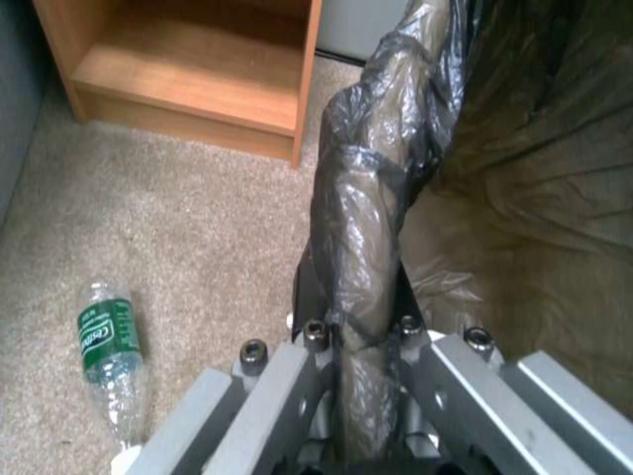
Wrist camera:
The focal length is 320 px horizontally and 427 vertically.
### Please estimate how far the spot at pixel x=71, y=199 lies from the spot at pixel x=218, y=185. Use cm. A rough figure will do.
~23 cm

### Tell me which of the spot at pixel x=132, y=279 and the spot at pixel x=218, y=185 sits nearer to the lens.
the spot at pixel x=132, y=279

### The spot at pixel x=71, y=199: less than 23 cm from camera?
no

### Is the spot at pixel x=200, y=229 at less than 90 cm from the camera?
yes

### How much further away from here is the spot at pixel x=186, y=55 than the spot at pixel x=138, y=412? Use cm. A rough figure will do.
~22 cm

